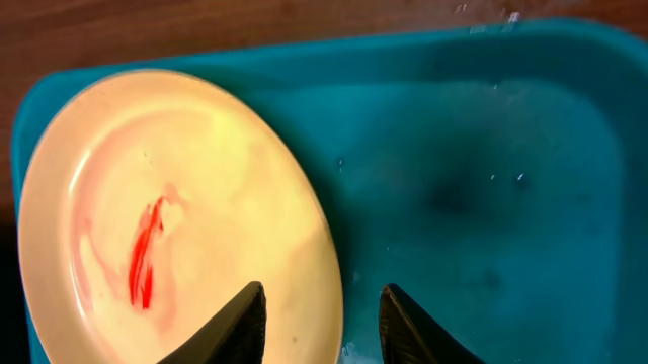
Tell me which of the point at column 537, row 74 and the point at column 302, row 300 sits nearer to the lens.

The point at column 537, row 74

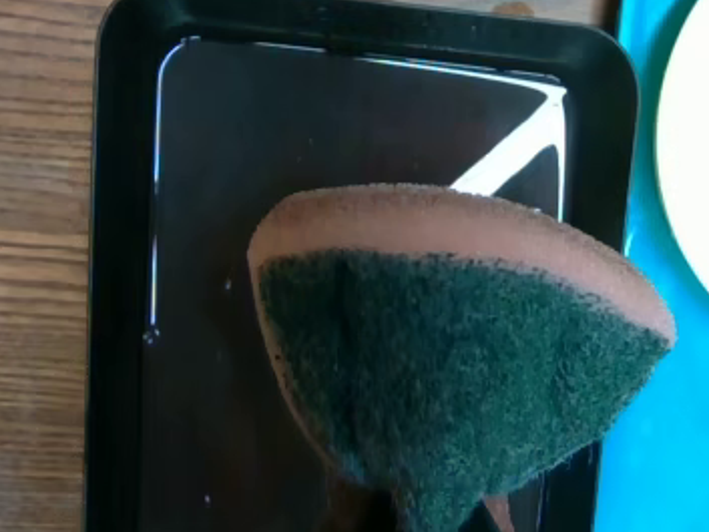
Tell me which of the point at column 346, row 318 and the point at column 268, row 412 sits nearer to the lens.

The point at column 346, row 318

